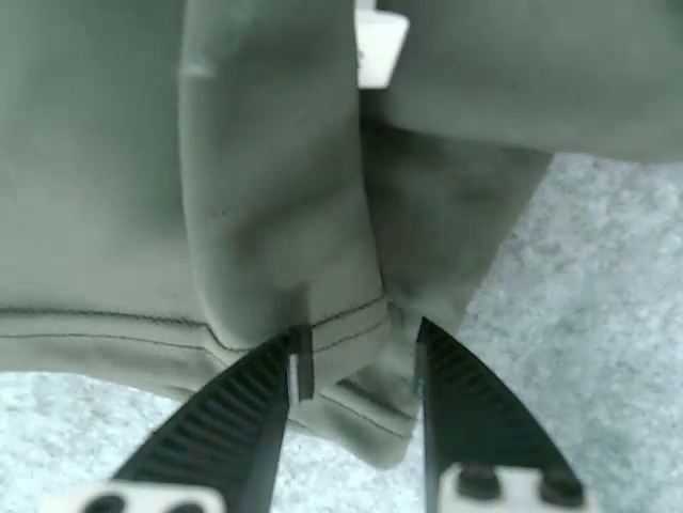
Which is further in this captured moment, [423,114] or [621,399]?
[621,399]

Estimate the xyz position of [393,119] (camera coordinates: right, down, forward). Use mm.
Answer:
(14, -31, 113)

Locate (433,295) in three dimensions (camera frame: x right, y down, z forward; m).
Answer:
(0.027, 0.011, 0.131)

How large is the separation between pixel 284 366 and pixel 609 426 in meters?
0.12

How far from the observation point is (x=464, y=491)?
7.3 centimetres

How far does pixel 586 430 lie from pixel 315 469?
0.309ft

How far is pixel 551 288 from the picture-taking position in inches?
5.54

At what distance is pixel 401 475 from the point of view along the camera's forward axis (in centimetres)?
17.3

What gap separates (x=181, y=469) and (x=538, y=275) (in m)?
0.10

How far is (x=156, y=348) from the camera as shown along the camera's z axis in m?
0.14

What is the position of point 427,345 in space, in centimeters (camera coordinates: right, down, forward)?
(2.3, 2.2, 11.8)

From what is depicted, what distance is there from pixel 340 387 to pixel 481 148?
0.08m

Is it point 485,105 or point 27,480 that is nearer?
point 485,105

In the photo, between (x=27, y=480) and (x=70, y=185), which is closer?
(x=70, y=185)

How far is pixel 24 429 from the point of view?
16.1 cm

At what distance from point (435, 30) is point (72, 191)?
0.320 ft

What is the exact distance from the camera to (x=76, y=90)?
116mm

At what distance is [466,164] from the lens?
0.12 meters

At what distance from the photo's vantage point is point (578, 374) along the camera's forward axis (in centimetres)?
15.6

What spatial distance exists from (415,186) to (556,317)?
0.06 metres

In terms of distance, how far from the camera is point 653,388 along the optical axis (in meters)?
0.16
